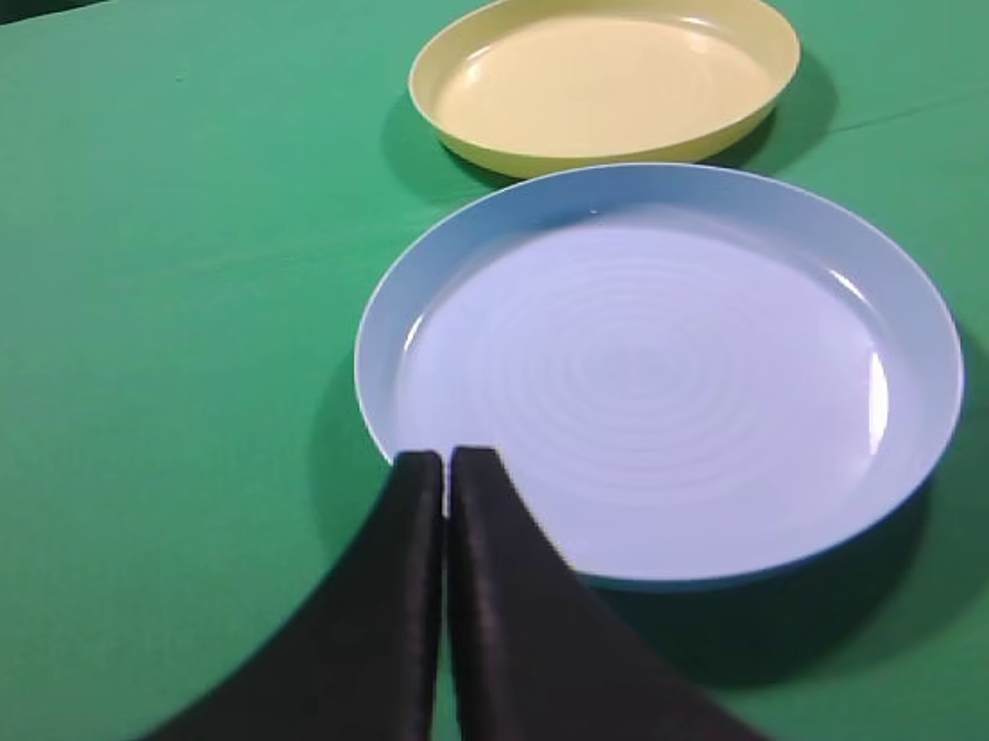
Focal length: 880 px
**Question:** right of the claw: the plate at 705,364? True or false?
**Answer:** true

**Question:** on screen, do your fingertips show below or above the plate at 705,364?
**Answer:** In the photo, the fingertips are below the plate at 705,364.

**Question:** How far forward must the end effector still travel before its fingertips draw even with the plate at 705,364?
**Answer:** It's 0.182 metres.

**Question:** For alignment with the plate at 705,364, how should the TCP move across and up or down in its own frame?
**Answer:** It's 0.094 metres to the right and 0.067 metres down.

